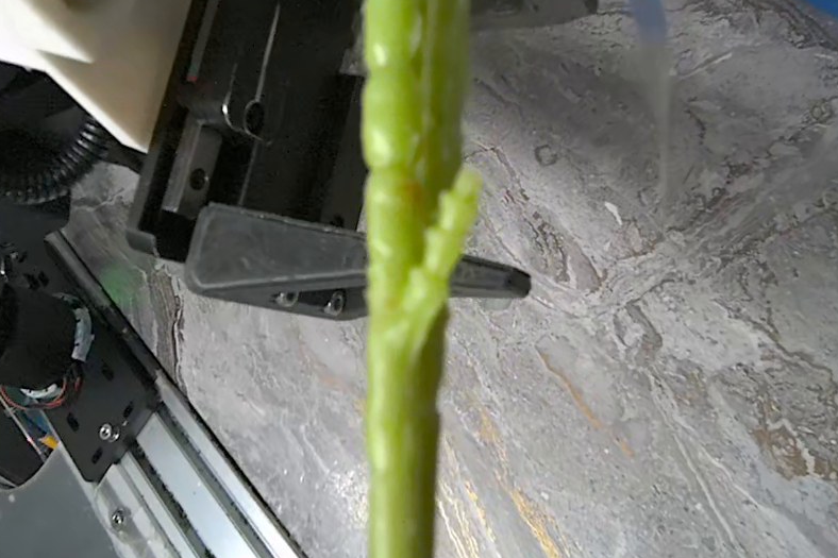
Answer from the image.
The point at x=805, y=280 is 0.0 centimeters above the table.
